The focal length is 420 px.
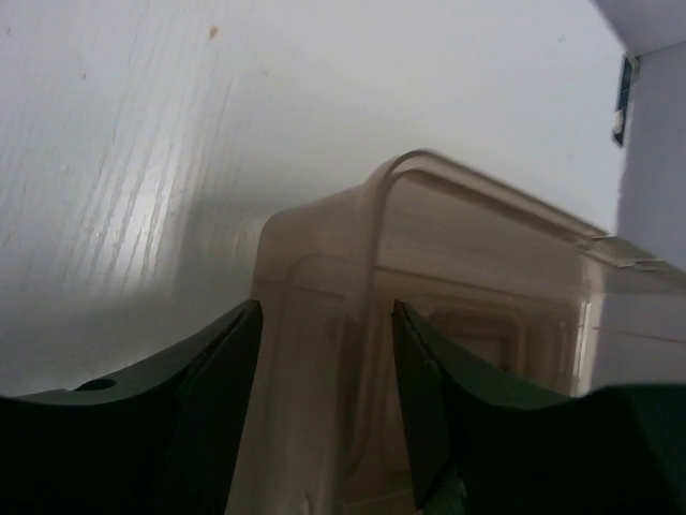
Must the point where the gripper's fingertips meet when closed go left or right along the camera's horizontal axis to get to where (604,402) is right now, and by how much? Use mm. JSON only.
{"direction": "right", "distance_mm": 29}

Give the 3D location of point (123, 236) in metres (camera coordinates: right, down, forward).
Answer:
(-0.093, -0.012, 0.176)

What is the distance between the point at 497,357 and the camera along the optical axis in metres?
0.346

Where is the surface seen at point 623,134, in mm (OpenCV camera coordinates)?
(338, -156, 501)

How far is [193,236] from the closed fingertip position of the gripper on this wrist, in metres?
0.083

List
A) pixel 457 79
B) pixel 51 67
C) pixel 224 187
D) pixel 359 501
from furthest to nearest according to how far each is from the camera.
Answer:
1. pixel 457 79
2. pixel 359 501
3. pixel 224 187
4. pixel 51 67

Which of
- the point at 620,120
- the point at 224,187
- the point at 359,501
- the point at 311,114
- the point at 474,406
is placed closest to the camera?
the point at 474,406

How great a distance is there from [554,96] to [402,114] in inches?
8.34

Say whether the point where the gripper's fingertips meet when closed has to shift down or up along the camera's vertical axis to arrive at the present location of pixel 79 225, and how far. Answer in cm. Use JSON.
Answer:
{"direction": "up", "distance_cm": 3.2}

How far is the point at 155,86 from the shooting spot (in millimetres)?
181

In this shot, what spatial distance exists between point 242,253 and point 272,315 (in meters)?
0.034

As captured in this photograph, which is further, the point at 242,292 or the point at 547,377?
the point at 547,377

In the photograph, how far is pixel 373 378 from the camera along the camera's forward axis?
265 mm

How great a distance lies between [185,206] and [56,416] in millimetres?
157

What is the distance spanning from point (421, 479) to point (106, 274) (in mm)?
146

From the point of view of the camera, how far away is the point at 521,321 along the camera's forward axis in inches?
14.31

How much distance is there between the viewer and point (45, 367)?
0.162 m

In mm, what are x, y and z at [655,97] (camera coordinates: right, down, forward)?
(391, -209, 519)

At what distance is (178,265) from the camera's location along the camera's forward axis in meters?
0.191

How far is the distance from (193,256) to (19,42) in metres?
0.101

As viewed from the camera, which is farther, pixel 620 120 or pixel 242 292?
pixel 620 120

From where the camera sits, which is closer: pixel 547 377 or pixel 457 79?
pixel 457 79

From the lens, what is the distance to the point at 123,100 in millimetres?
174

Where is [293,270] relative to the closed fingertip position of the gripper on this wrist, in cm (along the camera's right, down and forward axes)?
(-1.9, -1.3, 6.0)

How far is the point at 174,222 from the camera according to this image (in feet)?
0.620

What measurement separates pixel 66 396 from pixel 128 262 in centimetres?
12.3

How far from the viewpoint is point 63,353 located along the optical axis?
6.50 inches
